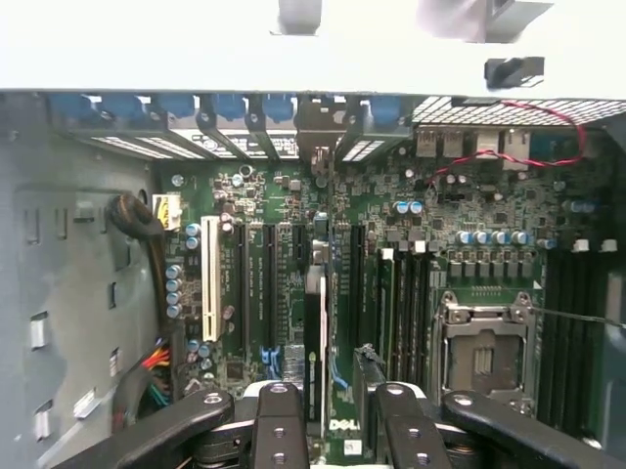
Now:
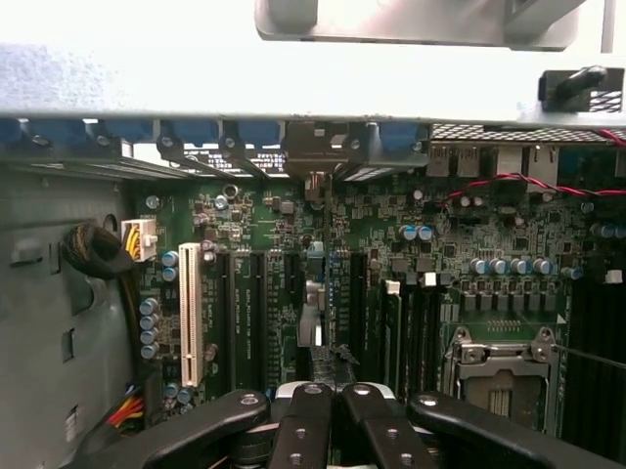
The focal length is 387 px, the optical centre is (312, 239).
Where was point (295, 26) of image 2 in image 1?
[302, 27]
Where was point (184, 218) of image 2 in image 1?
[205, 194]
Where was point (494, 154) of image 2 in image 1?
[474, 137]
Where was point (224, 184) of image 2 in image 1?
[240, 164]
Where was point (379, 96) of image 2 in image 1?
[368, 76]
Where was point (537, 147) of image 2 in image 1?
[511, 130]
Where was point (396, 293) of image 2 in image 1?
[390, 258]
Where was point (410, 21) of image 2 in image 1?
[403, 22]
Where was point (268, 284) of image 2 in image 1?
[278, 253]
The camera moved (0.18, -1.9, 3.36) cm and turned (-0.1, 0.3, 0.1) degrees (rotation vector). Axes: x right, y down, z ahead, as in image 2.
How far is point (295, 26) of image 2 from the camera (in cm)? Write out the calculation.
Match in image 1: (302, 27)
Lens distortion: small
With the camera's turn undone = (302, 27) rotated by (0.1, -0.3, -0.1) degrees = (300, 26)
Shift in x = 300 − 295 = 5 px, too small to triangulate
Estimated depth ≈ 24.0 cm
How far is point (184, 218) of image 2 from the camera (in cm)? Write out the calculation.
Match in image 1: (205, 194)
Lens distortion: small
With the camera's turn undone = (205, 194) rotated by (0.1, -0.3, -0.1) degrees = (203, 193)
Shift in y = 193 − 218 = -25 px
Pixels from centre = 193 − 239 = -46 px
Depth = (focal length × move down − pixels from centre × move ahead) / shift = (387 × (-1.9) − (-46) × 3.36) / (-25) = (-735.3 − (-154.56)) / (-25) = -580.74 / (-25) = 23.2 cm
